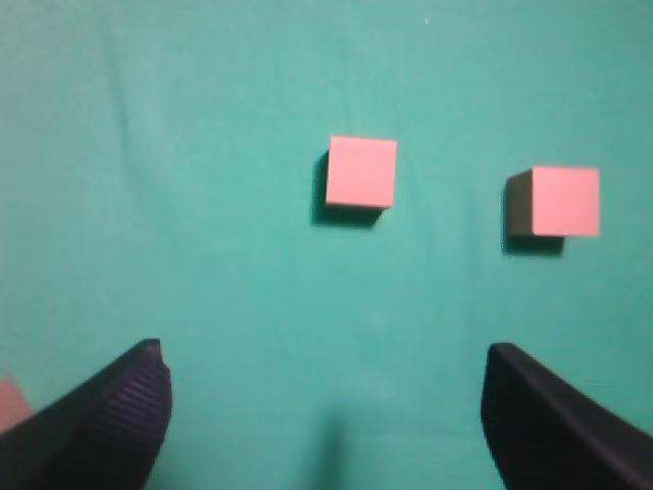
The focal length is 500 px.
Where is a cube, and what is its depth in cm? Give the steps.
Location: (361, 162)
Edge pixels: (359, 206), (364, 138)
Apparent span = sqrt((364 - 359)^2 + (206 - 138)^2) = 68 px
Physical span: about 3.1 cm
Depth = focal length * physical span / apparent span = 500 * 3.1 / 68 = 22.8 cm
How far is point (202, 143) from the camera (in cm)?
25.8
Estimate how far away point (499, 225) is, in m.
0.257
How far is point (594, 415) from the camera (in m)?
0.085
